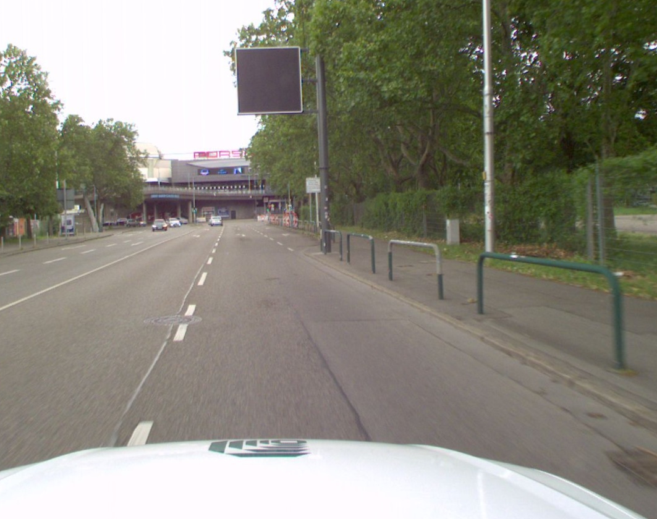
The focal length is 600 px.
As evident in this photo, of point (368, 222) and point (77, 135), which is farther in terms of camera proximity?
point (77, 135)

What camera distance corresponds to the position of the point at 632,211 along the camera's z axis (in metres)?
12.2

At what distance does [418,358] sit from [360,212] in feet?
139

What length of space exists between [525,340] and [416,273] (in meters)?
7.17

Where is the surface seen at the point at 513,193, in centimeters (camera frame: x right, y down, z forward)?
(594, -224, 2088)

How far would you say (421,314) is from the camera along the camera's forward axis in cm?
923

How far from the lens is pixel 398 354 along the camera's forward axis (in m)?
6.94

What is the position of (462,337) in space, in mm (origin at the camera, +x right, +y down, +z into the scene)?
(1562, 914, 7757)

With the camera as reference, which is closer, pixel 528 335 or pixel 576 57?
pixel 528 335

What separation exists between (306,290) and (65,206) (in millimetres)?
42301

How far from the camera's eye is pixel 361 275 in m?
14.4

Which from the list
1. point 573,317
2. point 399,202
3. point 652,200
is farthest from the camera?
point 399,202

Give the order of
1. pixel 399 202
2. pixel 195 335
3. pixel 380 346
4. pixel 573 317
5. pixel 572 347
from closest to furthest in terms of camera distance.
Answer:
pixel 572 347
pixel 380 346
pixel 195 335
pixel 573 317
pixel 399 202

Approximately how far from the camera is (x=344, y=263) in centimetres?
1771

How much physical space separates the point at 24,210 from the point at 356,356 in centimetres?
4727

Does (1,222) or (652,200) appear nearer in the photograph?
(652,200)

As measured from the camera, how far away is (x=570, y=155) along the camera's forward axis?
34.9 meters

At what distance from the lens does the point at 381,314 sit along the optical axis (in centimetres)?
933

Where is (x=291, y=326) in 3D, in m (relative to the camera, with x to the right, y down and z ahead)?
(-0.58, 0.90, 8.37)

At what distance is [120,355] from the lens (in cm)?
653

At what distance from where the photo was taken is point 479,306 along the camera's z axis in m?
8.87

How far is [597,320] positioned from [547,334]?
1.05 meters

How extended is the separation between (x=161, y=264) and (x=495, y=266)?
410 inches
